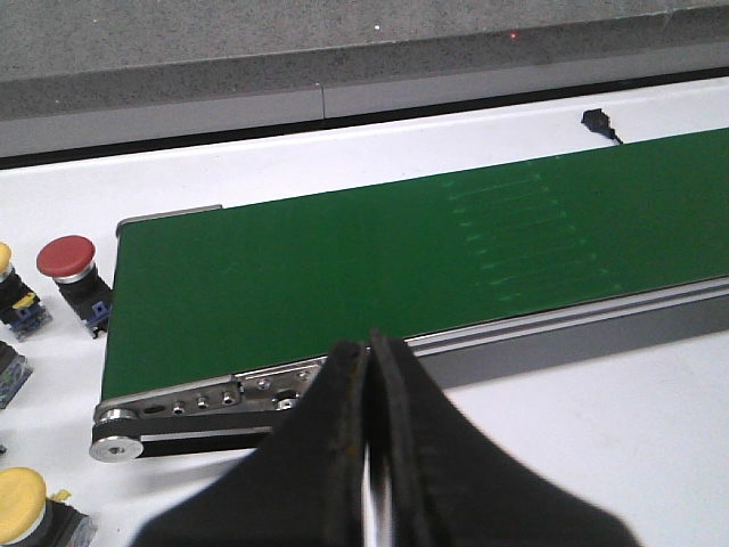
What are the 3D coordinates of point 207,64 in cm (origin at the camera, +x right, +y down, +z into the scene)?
(-15.2, -17.7, 54.0)

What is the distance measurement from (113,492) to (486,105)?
0.524m

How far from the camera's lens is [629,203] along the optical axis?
426mm

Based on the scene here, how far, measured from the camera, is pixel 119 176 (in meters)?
0.568

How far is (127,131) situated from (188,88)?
86 mm

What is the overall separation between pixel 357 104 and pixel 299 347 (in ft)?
1.131

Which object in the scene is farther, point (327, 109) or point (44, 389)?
point (327, 109)

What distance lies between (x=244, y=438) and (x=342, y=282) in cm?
11.6

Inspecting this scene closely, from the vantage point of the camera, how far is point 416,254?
0.396 m

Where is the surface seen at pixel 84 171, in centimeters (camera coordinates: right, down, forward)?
(-28.6, -7.8, 57.4)

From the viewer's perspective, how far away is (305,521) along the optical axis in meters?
0.058

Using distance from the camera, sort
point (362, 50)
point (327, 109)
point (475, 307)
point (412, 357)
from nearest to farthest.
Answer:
point (412, 357) → point (475, 307) → point (362, 50) → point (327, 109)

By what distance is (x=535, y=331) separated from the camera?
0.368m

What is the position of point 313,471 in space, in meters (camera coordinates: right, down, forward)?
(-0.006, 0.027, 0.069)

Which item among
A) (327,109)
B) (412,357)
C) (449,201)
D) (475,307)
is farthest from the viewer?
(327,109)

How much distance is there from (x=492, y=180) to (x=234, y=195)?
9.84 inches

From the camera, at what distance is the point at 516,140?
1.960ft

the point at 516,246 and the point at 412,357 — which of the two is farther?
the point at 516,246

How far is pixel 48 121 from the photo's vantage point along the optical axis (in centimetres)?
55.9

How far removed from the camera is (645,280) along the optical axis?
37.4cm

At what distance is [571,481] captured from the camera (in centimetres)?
35.5

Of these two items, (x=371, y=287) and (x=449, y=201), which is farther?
(x=449, y=201)

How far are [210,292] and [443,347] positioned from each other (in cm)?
15.9
